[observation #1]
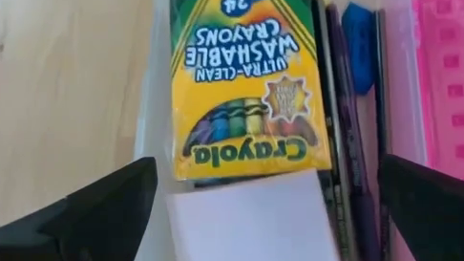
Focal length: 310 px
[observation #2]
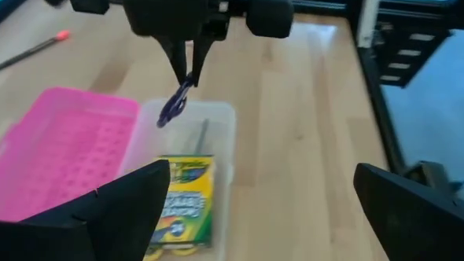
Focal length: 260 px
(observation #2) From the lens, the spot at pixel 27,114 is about 13.2 inches away.
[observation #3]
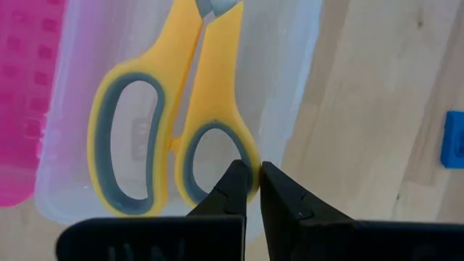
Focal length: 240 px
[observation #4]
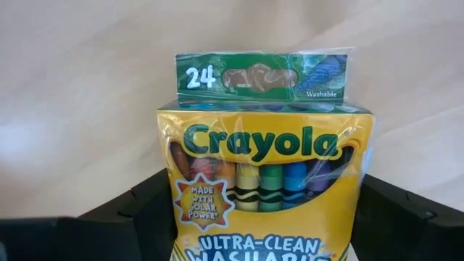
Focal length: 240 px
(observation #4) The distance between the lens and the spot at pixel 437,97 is 4.2 inches.
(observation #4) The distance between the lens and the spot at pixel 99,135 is 4.5 inches.
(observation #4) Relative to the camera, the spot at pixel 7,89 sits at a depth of 4.2 inches.
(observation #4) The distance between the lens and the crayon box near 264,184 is 3.1 inches.
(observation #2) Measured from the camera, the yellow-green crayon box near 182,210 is 10.7 inches away.
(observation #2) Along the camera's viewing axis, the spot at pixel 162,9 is 6.3 inches out.
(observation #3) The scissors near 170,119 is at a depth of 3.6 inches.
